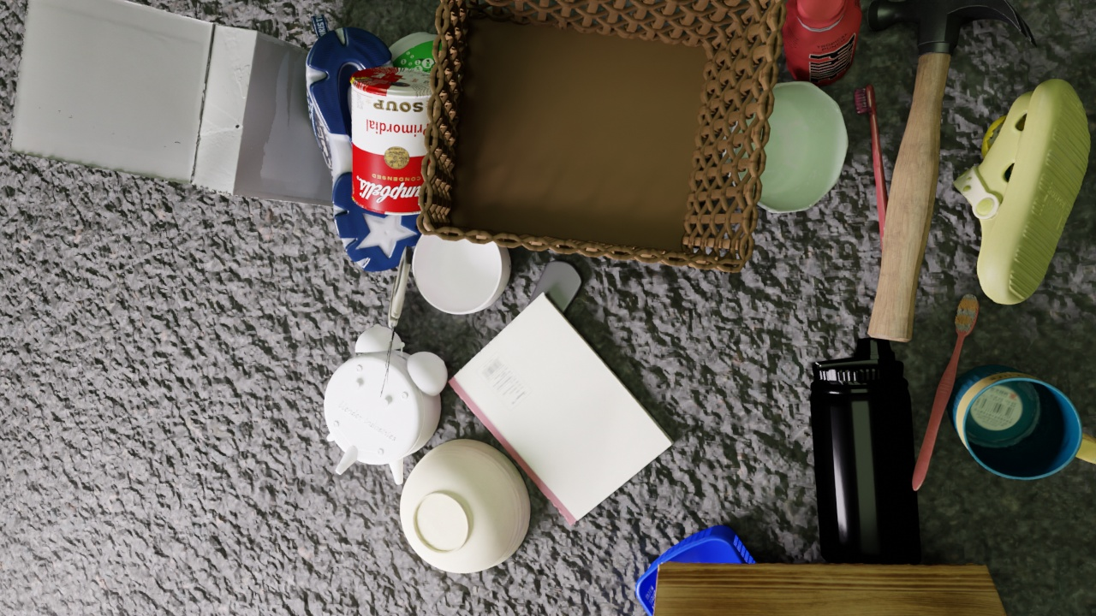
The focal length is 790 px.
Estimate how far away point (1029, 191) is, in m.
0.634
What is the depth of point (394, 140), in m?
0.701
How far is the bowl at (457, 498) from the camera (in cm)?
86.3
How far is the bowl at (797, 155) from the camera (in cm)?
72.8
